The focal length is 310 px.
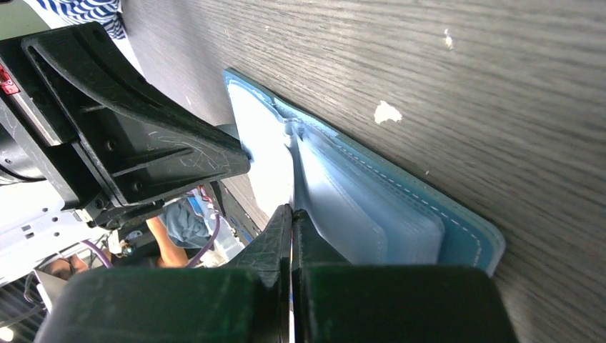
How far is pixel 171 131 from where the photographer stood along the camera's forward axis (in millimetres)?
169

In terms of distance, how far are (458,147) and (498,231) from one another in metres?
0.022

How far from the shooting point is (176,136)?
0.171 metres

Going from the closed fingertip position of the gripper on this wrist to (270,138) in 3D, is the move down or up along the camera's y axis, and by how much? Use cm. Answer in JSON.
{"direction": "up", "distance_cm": 3.5}

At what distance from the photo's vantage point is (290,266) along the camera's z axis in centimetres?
8.0

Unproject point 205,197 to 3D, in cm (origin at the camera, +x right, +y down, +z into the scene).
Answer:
(-15.5, 3.7, 51.2)

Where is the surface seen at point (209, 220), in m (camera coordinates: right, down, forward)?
(-0.231, 0.116, 0.797)

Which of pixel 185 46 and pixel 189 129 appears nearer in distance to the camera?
pixel 189 129

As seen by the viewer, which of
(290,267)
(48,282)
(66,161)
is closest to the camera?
(290,267)

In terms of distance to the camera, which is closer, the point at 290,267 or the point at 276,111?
the point at 290,267

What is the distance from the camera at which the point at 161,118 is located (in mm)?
169

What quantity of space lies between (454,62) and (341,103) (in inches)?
1.66

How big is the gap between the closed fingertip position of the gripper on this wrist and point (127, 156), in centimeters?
10.9

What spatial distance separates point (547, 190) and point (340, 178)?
0.182 feet

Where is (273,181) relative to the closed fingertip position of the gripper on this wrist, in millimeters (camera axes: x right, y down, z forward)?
(-11, -15, 18)

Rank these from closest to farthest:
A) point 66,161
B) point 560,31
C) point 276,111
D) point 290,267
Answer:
point 560,31 → point 290,267 → point 276,111 → point 66,161

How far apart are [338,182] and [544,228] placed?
0.056 m

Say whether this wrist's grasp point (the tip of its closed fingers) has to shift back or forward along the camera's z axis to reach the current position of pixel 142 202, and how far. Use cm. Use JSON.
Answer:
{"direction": "forward", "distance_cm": 3.9}

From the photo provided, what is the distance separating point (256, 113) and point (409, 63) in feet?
0.300

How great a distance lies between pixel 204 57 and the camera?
204mm

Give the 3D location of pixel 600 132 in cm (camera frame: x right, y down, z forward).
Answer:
(4.7, -0.7, 4.7)

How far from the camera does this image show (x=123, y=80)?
171mm

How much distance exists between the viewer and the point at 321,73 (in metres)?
0.102

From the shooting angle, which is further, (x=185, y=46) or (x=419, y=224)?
(x=185, y=46)

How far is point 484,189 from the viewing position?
69mm

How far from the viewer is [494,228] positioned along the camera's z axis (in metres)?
0.071

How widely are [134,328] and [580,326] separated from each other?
0.085m
